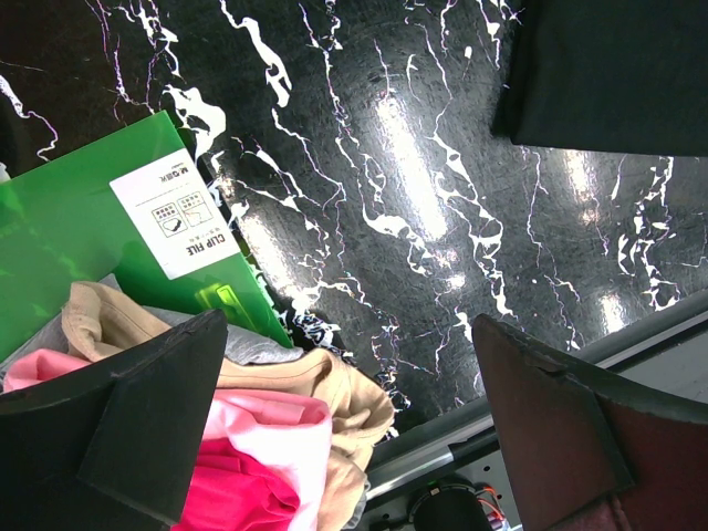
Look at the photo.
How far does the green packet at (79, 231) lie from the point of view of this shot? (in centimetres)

The camera is 26.9 centimetres from the green packet at (79, 231).

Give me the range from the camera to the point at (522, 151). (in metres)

Roughly 0.302 metres from the viewpoint.

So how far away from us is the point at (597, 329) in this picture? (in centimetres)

It's 36.4 centimetres away.

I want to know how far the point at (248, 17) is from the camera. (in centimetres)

That's 24.9 centimetres.

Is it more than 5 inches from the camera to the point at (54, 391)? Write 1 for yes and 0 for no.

0

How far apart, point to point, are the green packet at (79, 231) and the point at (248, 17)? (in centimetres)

Around 16.8 centimetres, point to point.

